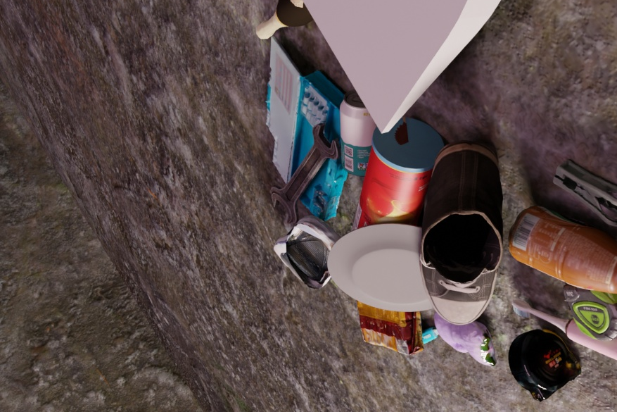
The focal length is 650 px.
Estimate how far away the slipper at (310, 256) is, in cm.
101.0
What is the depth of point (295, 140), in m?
0.899
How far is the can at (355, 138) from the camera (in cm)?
78.8
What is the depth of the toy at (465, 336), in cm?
84.0
